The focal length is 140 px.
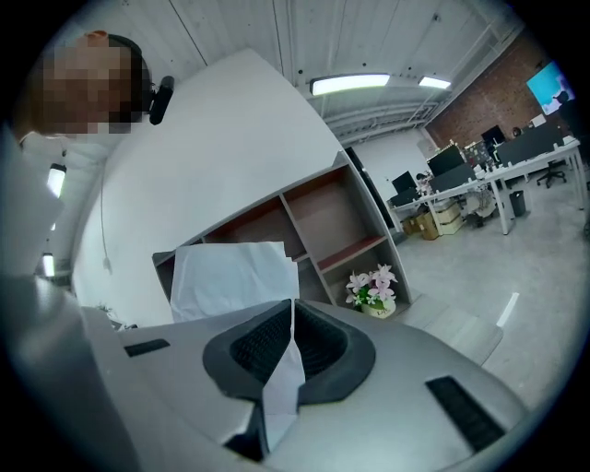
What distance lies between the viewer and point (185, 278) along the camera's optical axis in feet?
0.64

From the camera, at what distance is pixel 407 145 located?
305.5cm

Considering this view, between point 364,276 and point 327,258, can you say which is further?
point 327,258

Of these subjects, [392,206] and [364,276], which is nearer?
[364,276]

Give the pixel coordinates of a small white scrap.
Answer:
(276,388)

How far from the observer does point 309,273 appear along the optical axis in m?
0.54

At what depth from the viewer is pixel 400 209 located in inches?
111.34

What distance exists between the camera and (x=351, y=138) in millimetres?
2940

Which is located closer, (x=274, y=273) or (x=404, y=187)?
(x=274, y=273)

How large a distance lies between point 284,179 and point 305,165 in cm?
11.1

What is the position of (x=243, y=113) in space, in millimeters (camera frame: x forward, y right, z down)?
(593, -278, -653)

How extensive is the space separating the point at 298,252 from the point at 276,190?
0.27m

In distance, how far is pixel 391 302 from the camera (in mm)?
412

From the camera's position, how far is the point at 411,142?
9.953 feet

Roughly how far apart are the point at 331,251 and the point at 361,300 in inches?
8.48

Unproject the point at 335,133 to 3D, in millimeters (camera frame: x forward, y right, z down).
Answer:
(2725, 921, -2313)

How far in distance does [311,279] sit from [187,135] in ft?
3.44

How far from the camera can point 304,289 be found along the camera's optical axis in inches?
21.29
